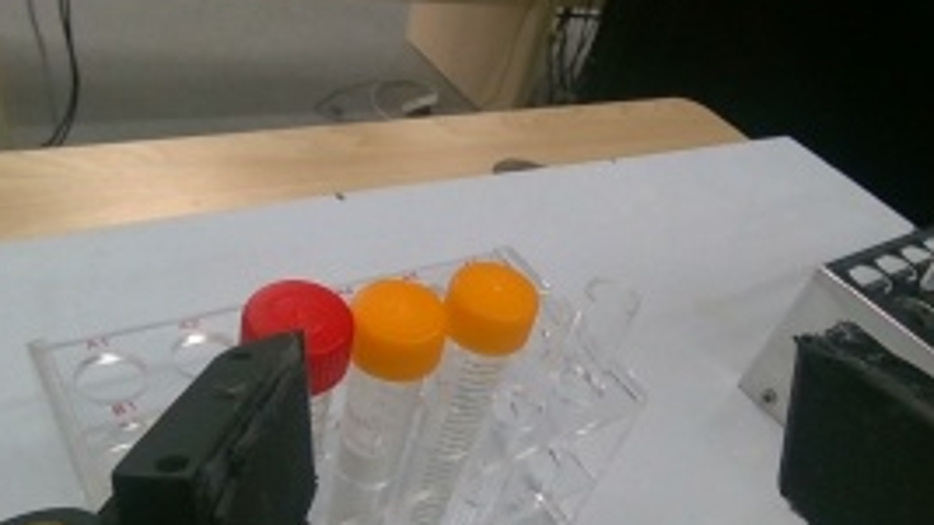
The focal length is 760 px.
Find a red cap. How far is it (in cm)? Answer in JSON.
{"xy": [295, 306], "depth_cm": 14.1}
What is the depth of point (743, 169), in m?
0.544
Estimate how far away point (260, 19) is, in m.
2.200
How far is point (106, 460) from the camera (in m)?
0.174
